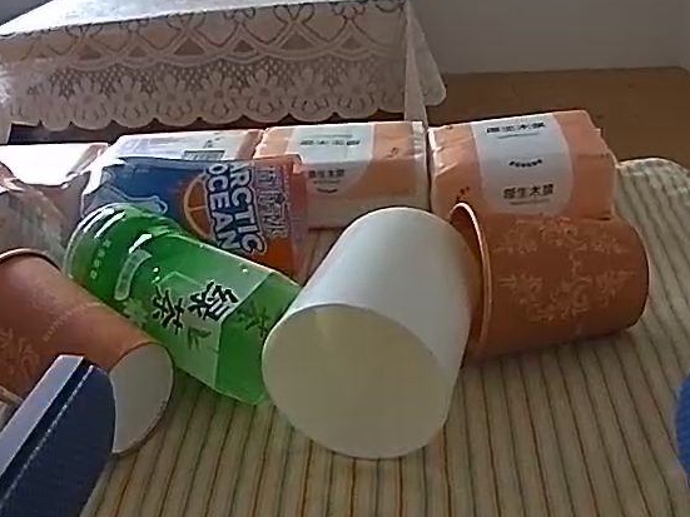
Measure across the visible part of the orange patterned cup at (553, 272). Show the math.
Actual size ≈ 5.8 cm
Edge pixels: (545, 216), (563, 343)
Size in pixels = √((563 − 545)² + (343 − 216)²) = 128 px
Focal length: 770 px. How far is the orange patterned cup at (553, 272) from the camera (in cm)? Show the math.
Depth = focal length × actual size ÷ size in pixels = 770 × 5.8 ÷ 128 = 34.9 cm
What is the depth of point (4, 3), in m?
1.784
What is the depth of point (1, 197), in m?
0.367
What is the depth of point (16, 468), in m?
0.080
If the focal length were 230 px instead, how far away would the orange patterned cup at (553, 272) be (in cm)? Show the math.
Depth = focal length × actual size ÷ size in pixels = 230 × 5.8 ÷ 128 = 10.4 cm
